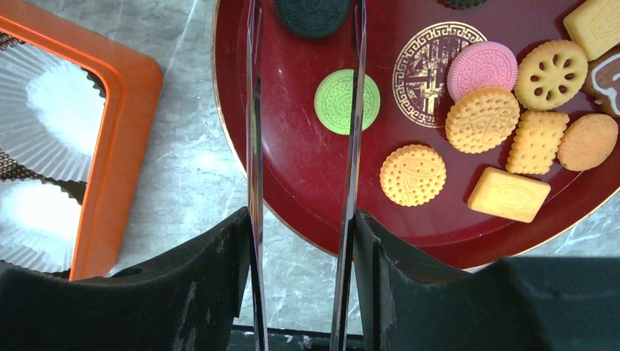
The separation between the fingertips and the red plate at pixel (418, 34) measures 5.6 in.
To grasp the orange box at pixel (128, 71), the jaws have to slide left.
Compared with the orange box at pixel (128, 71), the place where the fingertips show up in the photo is lower.
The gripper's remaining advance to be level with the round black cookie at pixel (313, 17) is 4.5 in.
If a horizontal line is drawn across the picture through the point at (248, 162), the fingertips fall below it.
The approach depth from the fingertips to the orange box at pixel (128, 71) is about 3.1 in.
